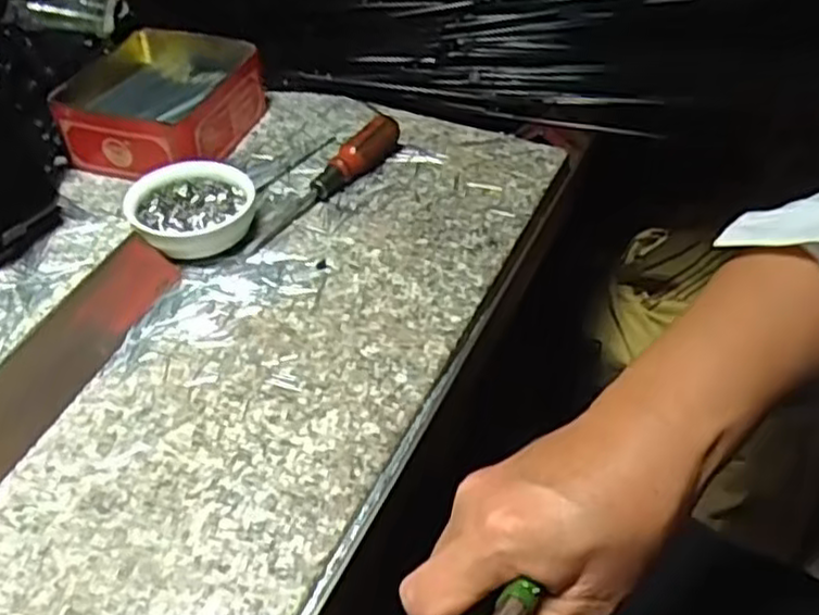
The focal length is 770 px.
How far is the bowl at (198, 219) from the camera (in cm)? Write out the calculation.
Edges: (122, 209), (255, 209)
Actual size: about 7.8 cm
Size in the image = 255 - 122 = 133 px
Depth = focal length * actual size / size in the image = 770 * 7.8 / 133 = 45.2 cm
